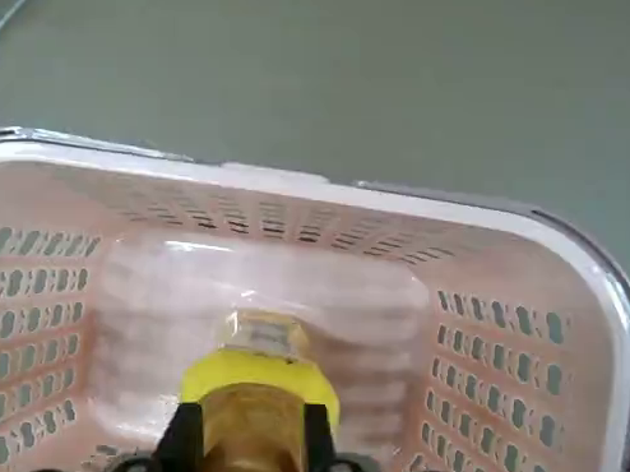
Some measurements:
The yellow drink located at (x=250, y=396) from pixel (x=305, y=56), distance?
26.6 cm
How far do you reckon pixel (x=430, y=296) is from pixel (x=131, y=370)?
21.4 cm
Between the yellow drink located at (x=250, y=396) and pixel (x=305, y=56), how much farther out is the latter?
19.3 cm
